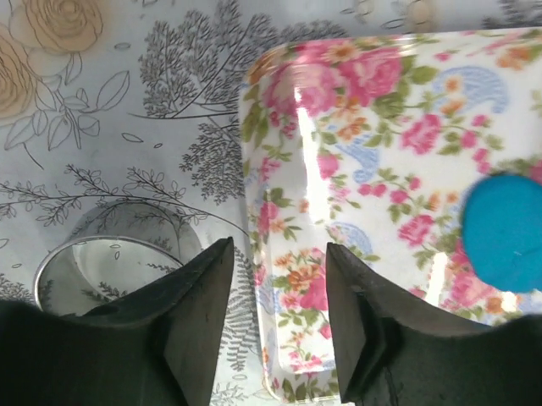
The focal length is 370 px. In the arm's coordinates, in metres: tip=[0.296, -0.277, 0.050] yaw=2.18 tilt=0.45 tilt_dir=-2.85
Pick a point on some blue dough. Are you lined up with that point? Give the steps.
Blue dough: at (528, 247)
Where the gripper would land: (268, 212)
Error right in the image: about 0.148 m
Error up in the image: about -0.028 m
Image right, in the arm's axes = (cos(yaw), sin(yaw)) = (cos(2.18), sin(2.18)) = (-0.572, 0.820)
Image up, in the arm's axes = (-sin(yaw), cos(yaw)) = (-0.820, -0.572)
Move = error right * image right + error up * image up = 0.148 * (-0.572, 0.820) + (-0.028) * (-0.820, -0.572) = (-0.062, 0.137) m
New position = tip + move = (0.296, -0.277) + (-0.062, 0.137) = (0.234, -0.140) m
Distance to move = sqrt((-0.062)^2 + 0.137^2) = 0.150 m
Lined up (within 0.02 m)? 0.150 >= 0.02, so no
